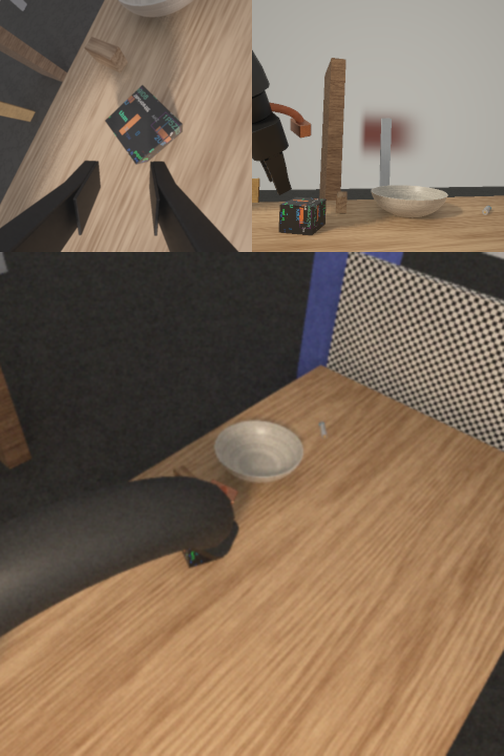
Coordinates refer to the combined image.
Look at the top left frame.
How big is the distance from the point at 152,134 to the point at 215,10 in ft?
0.746

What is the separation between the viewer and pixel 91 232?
7.57 inches

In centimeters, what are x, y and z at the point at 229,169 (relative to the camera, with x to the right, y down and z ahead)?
(12.4, 5.2, 13.4)

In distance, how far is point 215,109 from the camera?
153 mm

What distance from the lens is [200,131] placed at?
0.510 ft

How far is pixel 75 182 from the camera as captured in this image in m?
0.073

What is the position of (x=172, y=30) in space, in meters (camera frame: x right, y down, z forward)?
(0.082, -0.165, 0.205)

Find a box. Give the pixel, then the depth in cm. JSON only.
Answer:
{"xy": [144, 125], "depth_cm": 13.7}

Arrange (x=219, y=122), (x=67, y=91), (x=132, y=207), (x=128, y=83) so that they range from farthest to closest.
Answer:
(x=67, y=91), (x=128, y=83), (x=132, y=207), (x=219, y=122)

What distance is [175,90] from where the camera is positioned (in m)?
0.181

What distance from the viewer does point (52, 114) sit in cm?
28.7

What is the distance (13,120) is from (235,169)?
230.5 cm

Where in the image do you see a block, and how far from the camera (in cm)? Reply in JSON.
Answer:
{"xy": [106, 54], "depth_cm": 20.4}

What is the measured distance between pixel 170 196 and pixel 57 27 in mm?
2502

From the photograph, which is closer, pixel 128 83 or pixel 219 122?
pixel 219 122

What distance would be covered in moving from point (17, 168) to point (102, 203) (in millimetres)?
1840

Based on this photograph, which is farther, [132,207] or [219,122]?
[132,207]

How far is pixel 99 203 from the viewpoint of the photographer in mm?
196

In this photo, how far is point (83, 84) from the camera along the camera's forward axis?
0.878 ft
